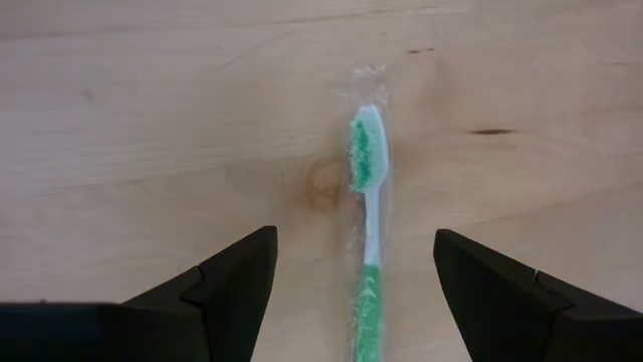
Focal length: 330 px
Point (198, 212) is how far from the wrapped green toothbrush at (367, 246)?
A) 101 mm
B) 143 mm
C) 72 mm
C) 72 mm
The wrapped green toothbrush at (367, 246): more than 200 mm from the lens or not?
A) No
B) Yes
A) No
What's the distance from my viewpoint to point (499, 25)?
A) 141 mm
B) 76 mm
A) 141 mm
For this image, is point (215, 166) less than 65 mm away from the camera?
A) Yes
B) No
B) No
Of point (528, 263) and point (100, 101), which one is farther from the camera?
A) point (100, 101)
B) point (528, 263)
B) point (528, 263)
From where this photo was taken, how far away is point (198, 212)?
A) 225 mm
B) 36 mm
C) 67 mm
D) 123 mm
D) 123 mm
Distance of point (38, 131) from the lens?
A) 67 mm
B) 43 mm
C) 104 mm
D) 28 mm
C) 104 mm
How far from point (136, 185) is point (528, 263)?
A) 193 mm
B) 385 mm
A) 193 mm
